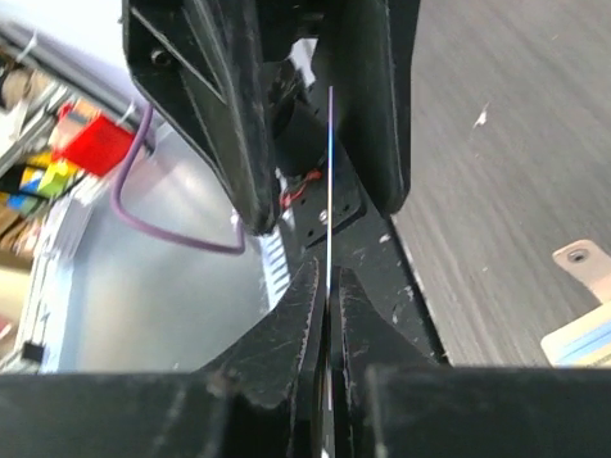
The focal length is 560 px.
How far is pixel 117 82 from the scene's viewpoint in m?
0.782

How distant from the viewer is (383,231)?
1.444 ft

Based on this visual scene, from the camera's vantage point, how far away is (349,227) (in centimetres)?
46.8

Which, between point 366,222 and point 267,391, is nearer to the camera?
point 267,391

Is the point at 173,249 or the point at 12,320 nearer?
the point at 173,249

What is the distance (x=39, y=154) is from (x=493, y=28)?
1.155 meters

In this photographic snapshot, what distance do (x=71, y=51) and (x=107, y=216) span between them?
0.742 ft

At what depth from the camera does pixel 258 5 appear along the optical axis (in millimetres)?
184

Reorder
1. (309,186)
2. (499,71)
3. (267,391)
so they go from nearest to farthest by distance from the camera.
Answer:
1. (267,391)
2. (499,71)
3. (309,186)

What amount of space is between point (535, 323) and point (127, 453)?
0.332 metres

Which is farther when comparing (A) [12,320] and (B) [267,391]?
(A) [12,320]

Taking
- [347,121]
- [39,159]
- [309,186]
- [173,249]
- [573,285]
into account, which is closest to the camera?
[347,121]

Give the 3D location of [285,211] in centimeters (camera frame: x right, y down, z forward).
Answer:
(-1.8, -1.8, 53.4)

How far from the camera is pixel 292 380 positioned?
0.237 feet

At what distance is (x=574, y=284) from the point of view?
1.048 ft

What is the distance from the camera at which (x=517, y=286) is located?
34.3 centimetres

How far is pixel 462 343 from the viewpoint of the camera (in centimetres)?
35.2

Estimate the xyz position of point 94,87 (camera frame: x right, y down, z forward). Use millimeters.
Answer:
(-288, -194, 770)

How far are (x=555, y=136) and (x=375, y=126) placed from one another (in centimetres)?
25.8

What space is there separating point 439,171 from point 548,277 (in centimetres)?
13.1

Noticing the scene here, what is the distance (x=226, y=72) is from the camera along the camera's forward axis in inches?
5.64

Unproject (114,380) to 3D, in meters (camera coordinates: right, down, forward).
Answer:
(-0.011, 0.009, 0.034)

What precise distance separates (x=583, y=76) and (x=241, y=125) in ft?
1.068
